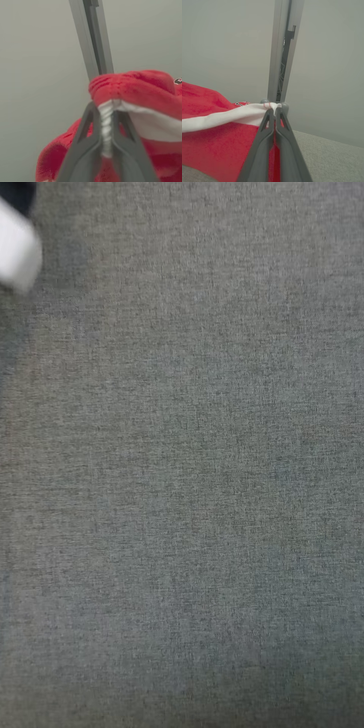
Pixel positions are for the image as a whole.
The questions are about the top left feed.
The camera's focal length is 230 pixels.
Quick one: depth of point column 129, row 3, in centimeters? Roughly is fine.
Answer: 49 centimeters
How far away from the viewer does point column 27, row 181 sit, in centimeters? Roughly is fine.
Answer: 51 centimeters
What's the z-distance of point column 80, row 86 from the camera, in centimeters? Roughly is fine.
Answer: 50 centimeters
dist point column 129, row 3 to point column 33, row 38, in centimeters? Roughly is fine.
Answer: 22 centimeters
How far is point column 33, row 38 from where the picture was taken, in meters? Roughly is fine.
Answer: 0.42 meters
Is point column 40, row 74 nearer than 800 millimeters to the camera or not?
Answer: yes
